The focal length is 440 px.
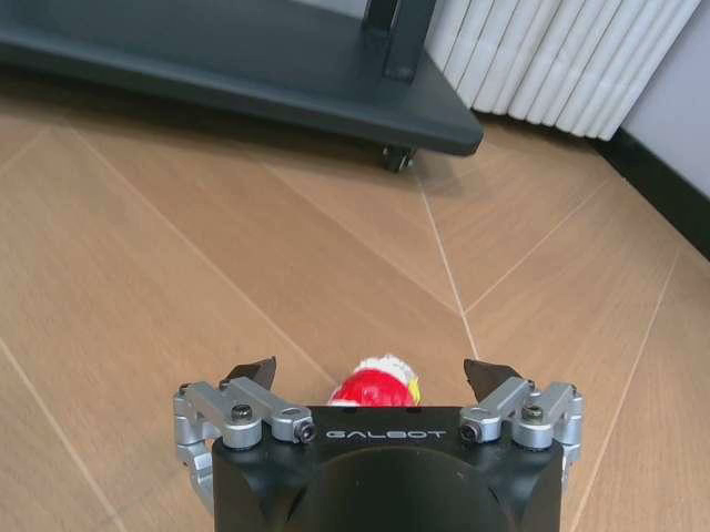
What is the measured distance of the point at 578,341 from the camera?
0.396 meters

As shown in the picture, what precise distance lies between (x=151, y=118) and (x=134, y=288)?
26.1 centimetres

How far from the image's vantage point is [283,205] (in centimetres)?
42.8

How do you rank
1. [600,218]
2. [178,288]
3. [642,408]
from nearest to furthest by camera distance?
[178,288]
[642,408]
[600,218]

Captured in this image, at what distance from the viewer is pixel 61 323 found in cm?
27.2

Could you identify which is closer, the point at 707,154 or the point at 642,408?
the point at 642,408

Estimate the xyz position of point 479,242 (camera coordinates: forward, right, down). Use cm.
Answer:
(47.7, 14.3, -3.1)

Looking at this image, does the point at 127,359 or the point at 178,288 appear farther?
the point at 178,288

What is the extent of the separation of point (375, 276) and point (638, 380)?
25.1cm

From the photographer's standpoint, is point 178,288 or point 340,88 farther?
point 340,88

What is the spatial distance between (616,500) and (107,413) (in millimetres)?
326

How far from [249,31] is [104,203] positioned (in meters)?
0.298

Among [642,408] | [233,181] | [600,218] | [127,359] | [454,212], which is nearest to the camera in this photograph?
[127,359]

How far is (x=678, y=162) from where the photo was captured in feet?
2.221

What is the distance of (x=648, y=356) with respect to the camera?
1.343 feet

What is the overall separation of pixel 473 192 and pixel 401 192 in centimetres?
11.3

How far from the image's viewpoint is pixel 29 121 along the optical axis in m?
0.414

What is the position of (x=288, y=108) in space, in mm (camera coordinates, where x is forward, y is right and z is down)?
(424, -60, -159)

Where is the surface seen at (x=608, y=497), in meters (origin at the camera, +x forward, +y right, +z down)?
(0.287, 0.173, 0.152)

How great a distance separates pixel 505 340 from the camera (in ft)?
1.222

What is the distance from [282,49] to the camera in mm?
505

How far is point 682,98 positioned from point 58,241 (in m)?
0.869

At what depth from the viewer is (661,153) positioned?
27.79 inches
